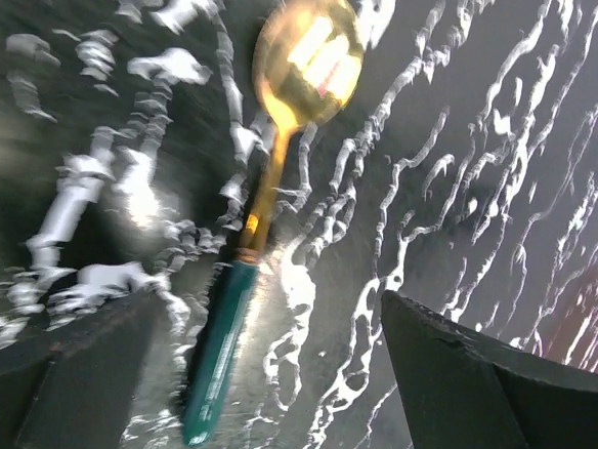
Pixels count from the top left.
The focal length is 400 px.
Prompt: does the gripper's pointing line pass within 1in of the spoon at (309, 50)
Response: No.

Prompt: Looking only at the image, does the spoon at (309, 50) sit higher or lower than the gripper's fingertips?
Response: Higher.

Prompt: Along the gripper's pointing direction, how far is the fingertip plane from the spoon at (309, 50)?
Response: 2.3in.

